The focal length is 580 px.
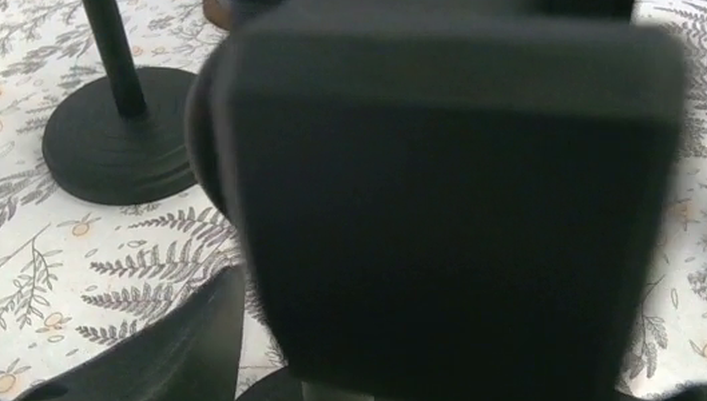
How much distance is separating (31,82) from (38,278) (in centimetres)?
17.7

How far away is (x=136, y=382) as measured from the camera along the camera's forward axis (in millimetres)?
76

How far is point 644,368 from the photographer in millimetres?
254

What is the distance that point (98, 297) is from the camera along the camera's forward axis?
10.73 inches

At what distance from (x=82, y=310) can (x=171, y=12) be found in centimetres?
27.6

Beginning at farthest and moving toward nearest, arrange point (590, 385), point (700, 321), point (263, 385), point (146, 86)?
point (146, 86), point (700, 321), point (263, 385), point (590, 385)

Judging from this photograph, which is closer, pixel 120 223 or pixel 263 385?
pixel 263 385

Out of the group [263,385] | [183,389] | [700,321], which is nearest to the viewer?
[183,389]

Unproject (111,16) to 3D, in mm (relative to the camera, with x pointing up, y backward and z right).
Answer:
(93, -287, -123)

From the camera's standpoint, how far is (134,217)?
30.8 cm

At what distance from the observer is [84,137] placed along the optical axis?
1.074 feet

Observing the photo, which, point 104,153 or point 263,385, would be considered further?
point 104,153

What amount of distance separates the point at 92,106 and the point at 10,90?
0.290ft

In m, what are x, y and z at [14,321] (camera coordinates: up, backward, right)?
(-0.057, -0.262, -0.160)

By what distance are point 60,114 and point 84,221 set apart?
81 millimetres

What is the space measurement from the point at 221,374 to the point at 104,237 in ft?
0.79

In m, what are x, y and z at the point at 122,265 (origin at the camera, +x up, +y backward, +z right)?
(-0.033, -0.286, -0.117)

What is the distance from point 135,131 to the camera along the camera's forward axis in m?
0.33

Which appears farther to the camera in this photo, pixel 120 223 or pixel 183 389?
pixel 120 223

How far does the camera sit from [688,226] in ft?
1.02

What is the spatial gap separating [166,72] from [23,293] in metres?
0.17

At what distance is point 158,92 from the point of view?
1.155ft

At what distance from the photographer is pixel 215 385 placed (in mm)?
82
